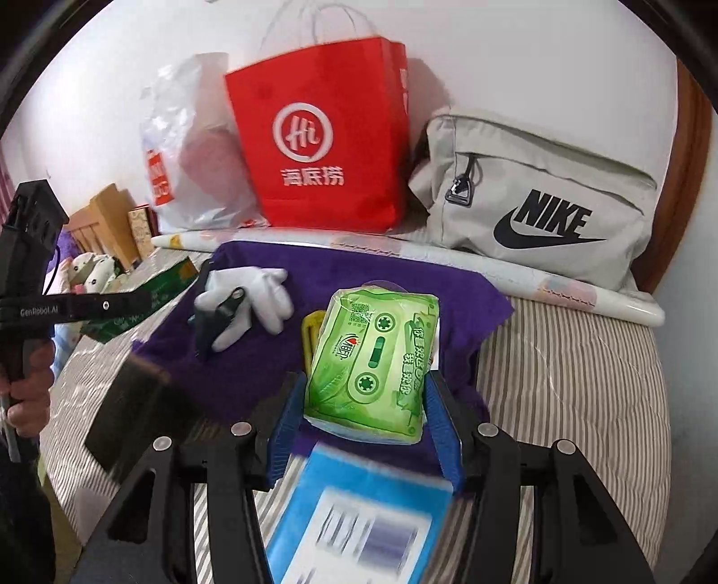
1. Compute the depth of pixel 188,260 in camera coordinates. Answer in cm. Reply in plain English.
From the viewpoint of this photo, pixel 188,260 is 18.1 cm away.
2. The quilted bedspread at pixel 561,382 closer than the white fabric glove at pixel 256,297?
Yes.
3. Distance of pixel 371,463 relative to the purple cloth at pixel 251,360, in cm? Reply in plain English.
The segment joining the purple cloth at pixel 251,360 and pixel 371,463 has a length of 17.1 cm.
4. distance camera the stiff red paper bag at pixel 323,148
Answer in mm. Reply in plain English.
The camera is separated from the stiff red paper bag at pixel 323,148 by 310 mm.
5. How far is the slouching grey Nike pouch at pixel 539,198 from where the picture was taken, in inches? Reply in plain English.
Seen from the camera, the slouching grey Nike pouch at pixel 539,198 lies at a depth of 9.5 in.
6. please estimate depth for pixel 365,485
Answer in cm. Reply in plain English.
Pixel 365,485 appears at a camera distance of 13.2 cm.
